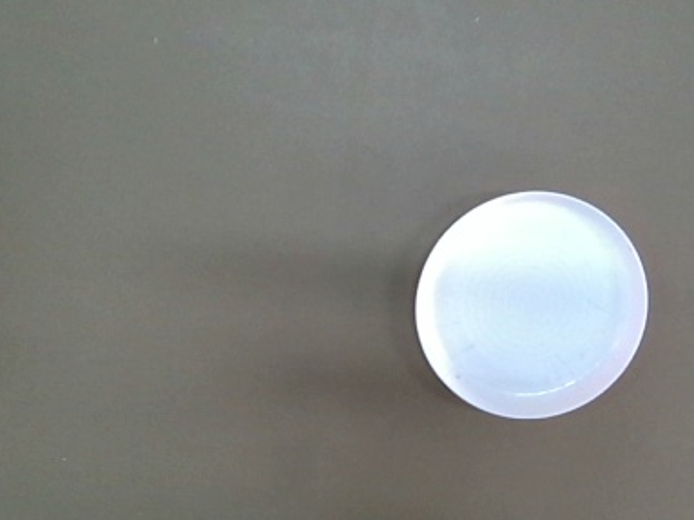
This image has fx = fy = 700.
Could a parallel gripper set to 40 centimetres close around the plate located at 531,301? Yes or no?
yes
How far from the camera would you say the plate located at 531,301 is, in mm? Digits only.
569
